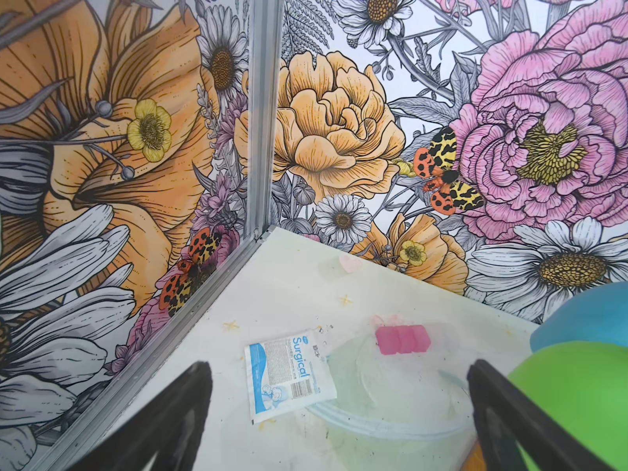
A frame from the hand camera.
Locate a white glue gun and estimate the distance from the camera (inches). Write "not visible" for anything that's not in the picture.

not visible

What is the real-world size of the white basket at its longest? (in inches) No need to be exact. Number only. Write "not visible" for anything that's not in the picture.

not visible

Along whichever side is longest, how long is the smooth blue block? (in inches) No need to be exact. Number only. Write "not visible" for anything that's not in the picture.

not visible

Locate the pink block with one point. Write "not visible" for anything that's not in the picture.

<402, 338>

